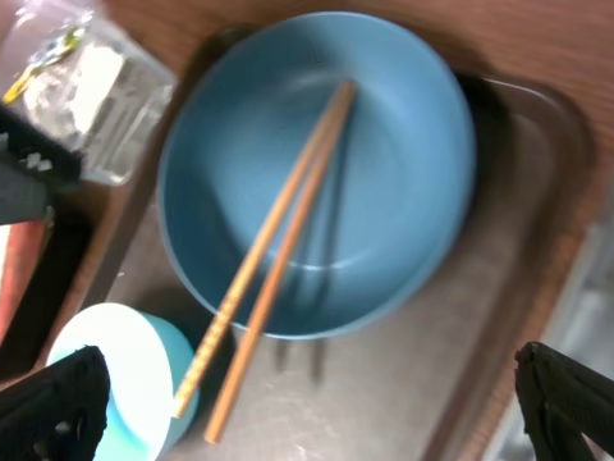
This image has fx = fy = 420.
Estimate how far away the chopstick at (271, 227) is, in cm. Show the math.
Real span ≈ 22.5 cm
Edges: (174, 410), (344, 91)
Span in the image = √((344 − 174)² + (410 − 91)²) = 361 px
Distance = focal length × real span / span in the image = 420 × 22.5 / 361 = 26.2 cm
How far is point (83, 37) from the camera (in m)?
0.370
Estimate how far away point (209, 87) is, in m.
0.294
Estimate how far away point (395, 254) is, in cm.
25.2
